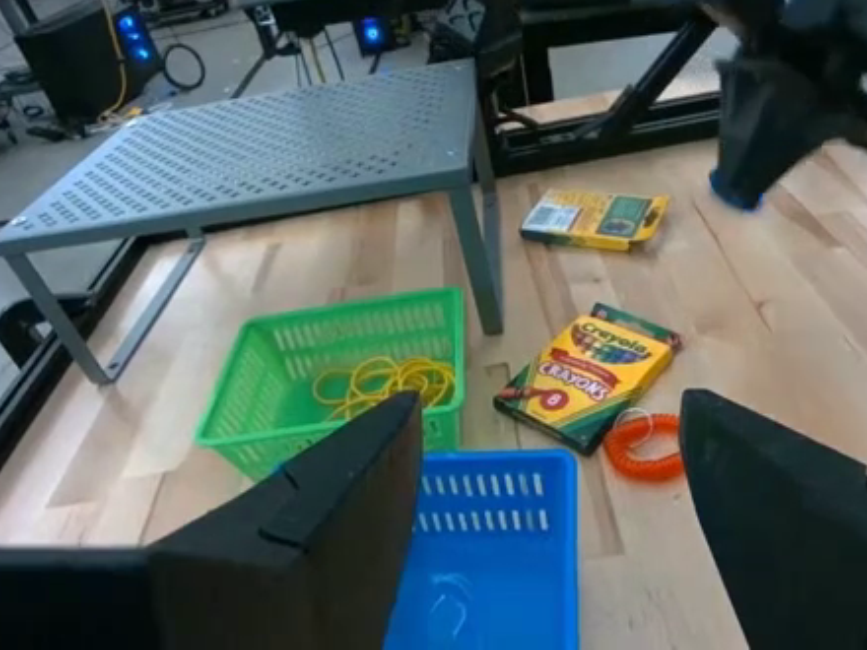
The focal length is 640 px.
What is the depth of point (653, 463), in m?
0.352
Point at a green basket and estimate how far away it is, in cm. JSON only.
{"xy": [265, 414], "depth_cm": 41.8}
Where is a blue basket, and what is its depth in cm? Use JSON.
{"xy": [487, 589], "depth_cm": 31.1}
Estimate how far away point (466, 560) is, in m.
0.324
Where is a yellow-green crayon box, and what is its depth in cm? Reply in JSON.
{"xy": [598, 219], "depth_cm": 55.0}
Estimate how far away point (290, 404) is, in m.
0.439
